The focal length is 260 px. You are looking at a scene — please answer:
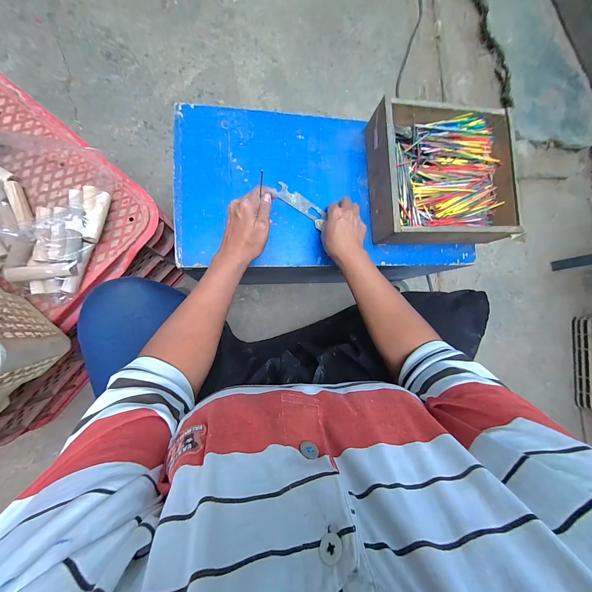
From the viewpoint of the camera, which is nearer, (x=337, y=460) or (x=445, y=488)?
(x=445, y=488)

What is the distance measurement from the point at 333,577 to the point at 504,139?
2.260 feet

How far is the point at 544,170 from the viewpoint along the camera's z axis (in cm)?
94.5

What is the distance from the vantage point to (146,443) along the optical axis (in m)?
0.199

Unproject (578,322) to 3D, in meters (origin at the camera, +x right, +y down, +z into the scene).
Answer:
(1.041, 0.099, 0.971)

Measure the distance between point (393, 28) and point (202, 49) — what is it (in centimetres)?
64.5

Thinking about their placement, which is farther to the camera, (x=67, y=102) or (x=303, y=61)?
(x=303, y=61)

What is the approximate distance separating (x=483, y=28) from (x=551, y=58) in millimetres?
256

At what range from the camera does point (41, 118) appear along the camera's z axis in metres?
0.426

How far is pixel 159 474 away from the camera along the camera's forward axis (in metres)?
0.185

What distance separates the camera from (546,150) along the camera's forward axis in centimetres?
91.8

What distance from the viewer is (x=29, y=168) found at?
1.374 feet

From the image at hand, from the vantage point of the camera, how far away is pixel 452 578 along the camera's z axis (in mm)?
126

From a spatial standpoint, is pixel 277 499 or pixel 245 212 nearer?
pixel 277 499

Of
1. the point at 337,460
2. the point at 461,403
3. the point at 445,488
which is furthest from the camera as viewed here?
the point at 461,403

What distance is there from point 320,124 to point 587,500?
0.594 m

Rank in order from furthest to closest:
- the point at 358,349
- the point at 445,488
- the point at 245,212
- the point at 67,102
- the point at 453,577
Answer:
the point at 67,102 → the point at 358,349 → the point at 245,212 → the point at 445,488 → the point at 453,577

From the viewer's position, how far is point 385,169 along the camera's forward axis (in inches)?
17.98

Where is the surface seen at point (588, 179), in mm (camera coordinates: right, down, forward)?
(1117, -447, 1007)

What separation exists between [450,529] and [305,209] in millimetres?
464

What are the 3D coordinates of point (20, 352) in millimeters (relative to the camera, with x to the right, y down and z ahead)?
(-307, 63, 293)

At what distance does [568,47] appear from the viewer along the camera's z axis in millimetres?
916

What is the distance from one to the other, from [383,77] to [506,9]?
1.506ft
